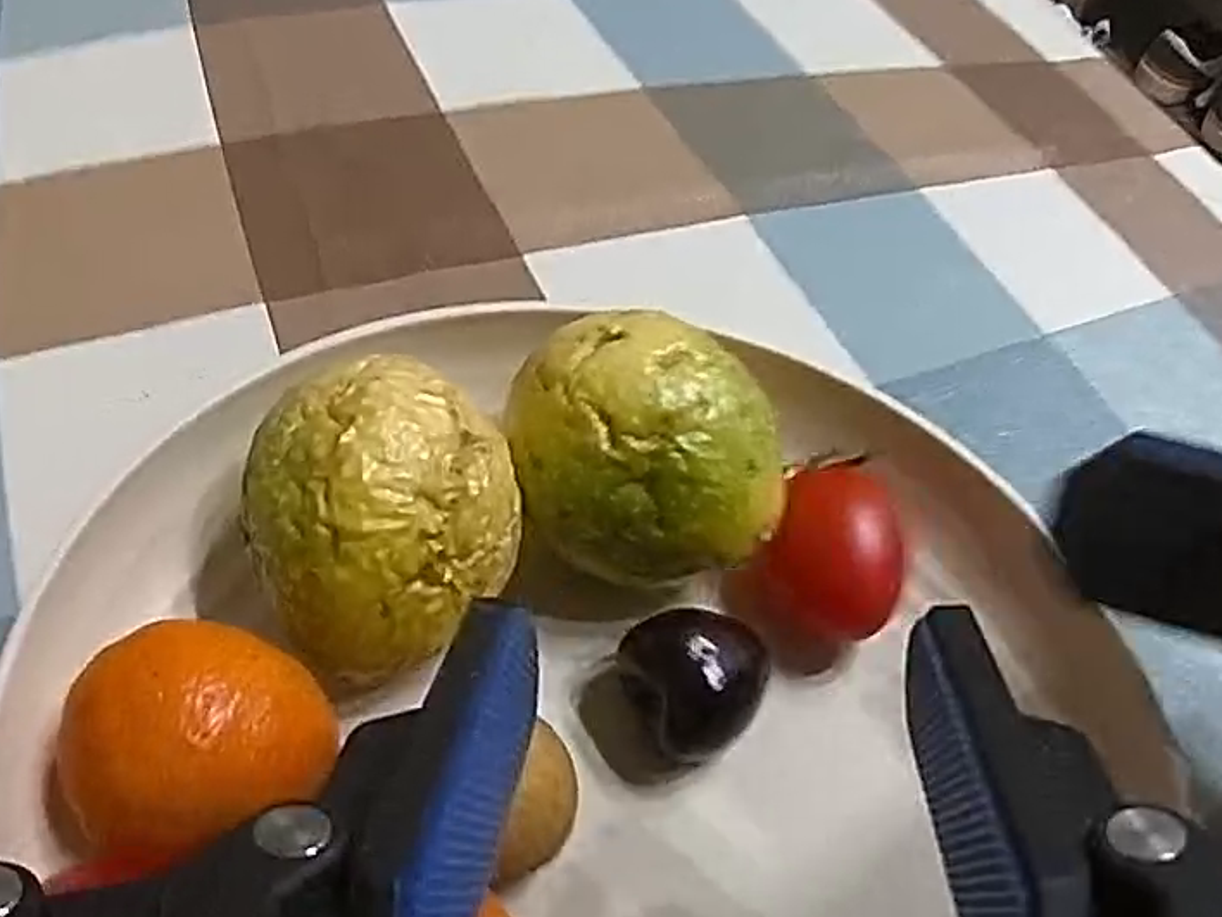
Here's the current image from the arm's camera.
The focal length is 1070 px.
Width-wise, the small dark plum-like fruit at [696, 670] comes in at 0.026 metres.
The camera's distance to the red tomato at [831, 569] comes out to 0.205 metres.
The actual distance between the small dark plum-like fruit at [696, 670] and the small tan fruit at [542, 834] is close to 0.041 metres.
